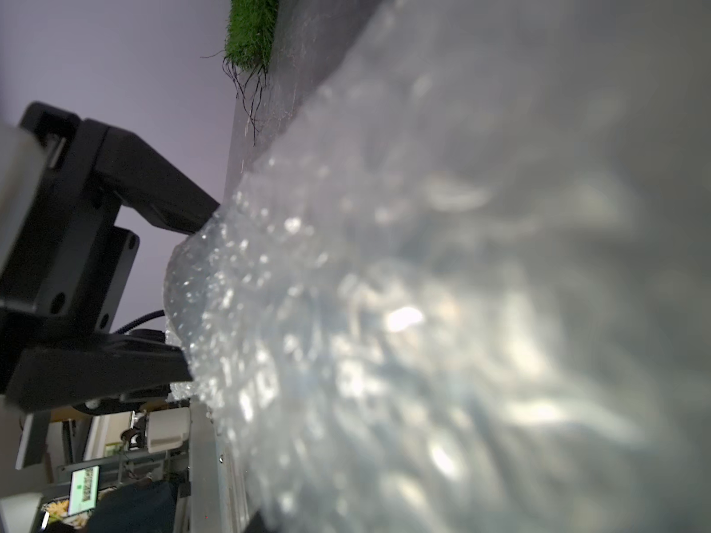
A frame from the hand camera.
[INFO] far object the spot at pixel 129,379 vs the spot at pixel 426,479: The spot at pixel 129,379.
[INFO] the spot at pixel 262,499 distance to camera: 6.0 centimeters.
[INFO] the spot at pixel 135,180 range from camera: 10.5 centimeters.
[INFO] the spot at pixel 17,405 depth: 8.6 centimeters.
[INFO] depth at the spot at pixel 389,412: 7.2 centimeters.
